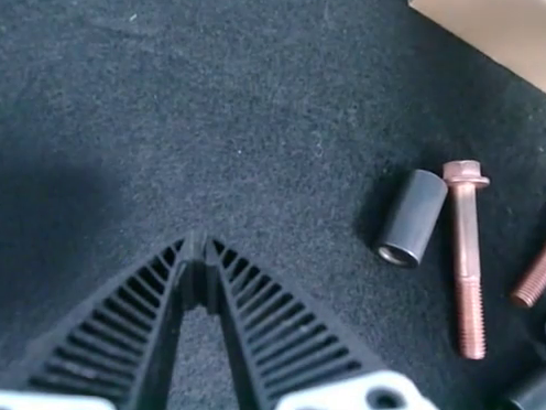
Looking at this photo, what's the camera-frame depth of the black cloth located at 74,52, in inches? 6.6 in
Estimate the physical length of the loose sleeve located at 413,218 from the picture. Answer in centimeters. 3.7 cm
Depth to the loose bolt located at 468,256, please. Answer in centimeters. 18.4 cm
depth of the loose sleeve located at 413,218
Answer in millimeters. 178 mm
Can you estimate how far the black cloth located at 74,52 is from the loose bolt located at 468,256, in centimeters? 15.7 cm
